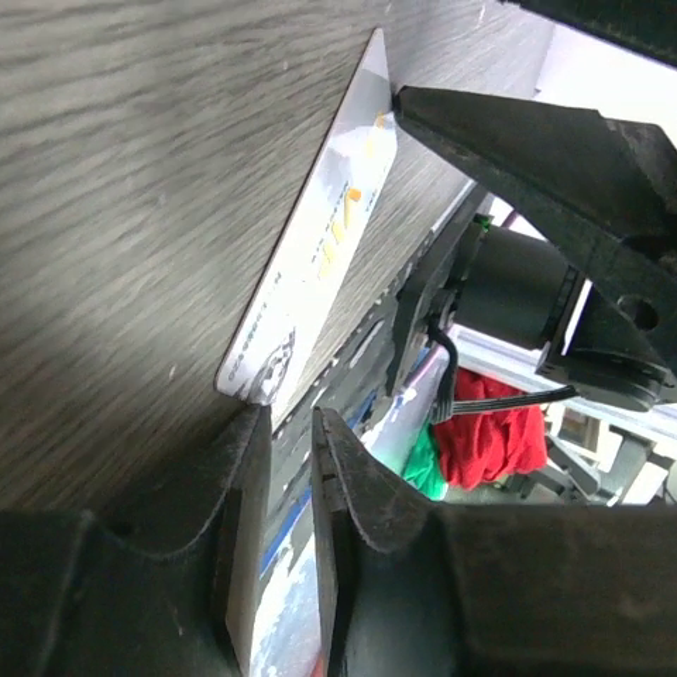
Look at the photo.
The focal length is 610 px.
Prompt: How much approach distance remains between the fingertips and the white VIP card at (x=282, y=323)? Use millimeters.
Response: 15 mm.

